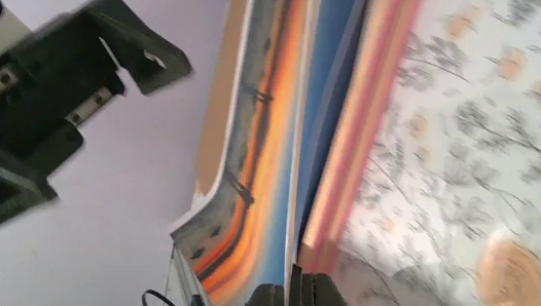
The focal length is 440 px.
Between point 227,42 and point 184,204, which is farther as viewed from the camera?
point 184,204

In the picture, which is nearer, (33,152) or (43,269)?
(33,152)

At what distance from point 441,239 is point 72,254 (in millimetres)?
743

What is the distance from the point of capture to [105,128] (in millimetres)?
759

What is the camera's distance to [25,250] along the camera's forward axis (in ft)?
2.566

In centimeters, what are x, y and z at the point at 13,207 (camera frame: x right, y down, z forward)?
(-13.2, 2.8, 22.9)

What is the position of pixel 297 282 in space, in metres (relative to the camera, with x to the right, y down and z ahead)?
(0.005, 0.026, 0.087)

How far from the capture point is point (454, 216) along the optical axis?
239 mm

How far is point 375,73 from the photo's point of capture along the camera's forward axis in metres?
0.295

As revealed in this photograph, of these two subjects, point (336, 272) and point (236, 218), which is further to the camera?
point (236, 218)

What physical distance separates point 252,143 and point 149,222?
0.410m

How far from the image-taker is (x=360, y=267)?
314 millimetres

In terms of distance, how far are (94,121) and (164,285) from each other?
370mm

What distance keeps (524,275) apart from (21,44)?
0.290 meters

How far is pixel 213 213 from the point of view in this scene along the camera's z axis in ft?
1.996

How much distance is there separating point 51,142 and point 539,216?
267 millimetres

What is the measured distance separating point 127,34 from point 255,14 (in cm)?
32.8

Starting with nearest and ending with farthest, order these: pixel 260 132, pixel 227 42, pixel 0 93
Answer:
pixel 0 93
pixel 260 132
pixel 227 42

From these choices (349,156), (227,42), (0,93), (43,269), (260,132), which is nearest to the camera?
(0,93)

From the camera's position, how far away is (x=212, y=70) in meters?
0.789

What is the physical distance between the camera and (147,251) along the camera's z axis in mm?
865

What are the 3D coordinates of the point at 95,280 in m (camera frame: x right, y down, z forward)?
(-0.335, 0.245, 0.849)

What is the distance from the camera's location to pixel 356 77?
30.4 centimetres
